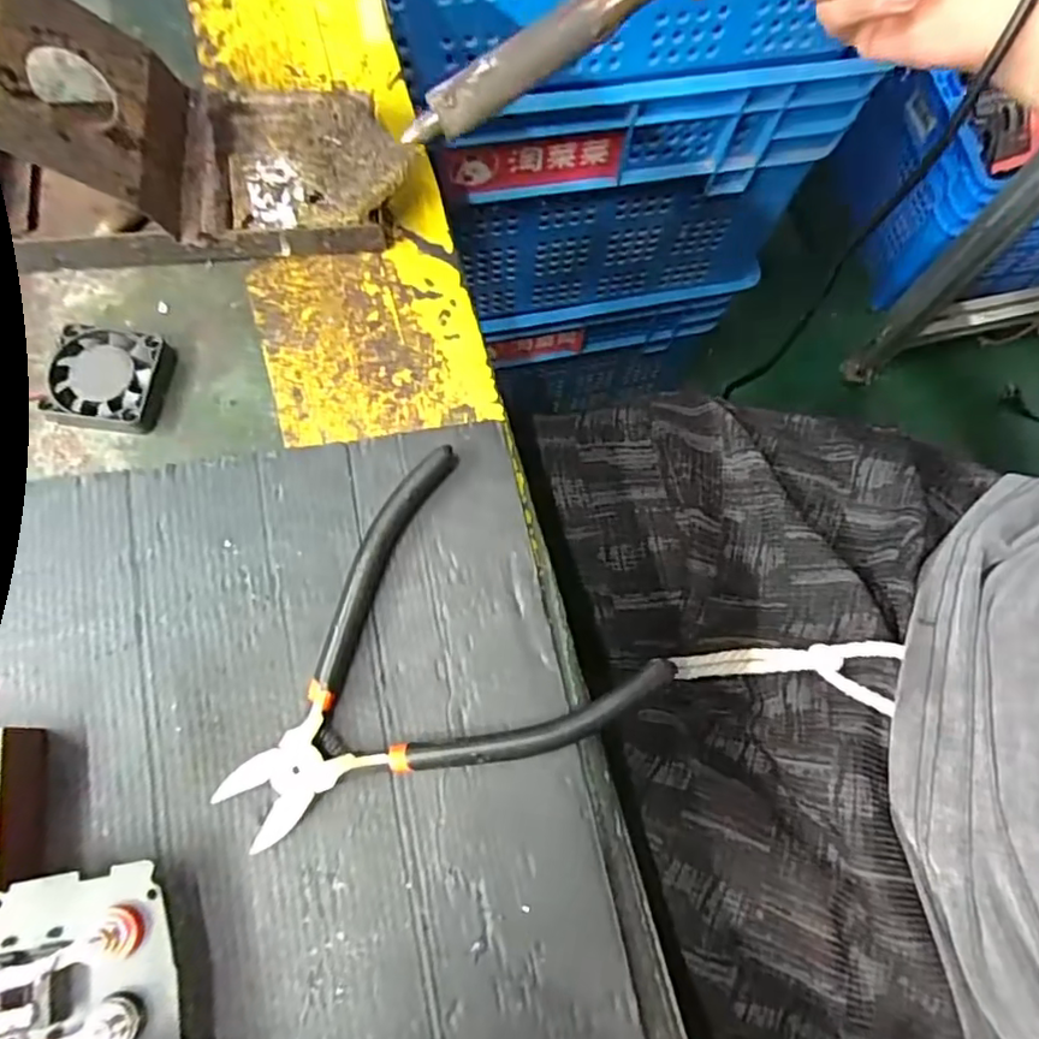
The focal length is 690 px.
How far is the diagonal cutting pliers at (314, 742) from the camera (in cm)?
25.2
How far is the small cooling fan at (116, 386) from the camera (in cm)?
27.9
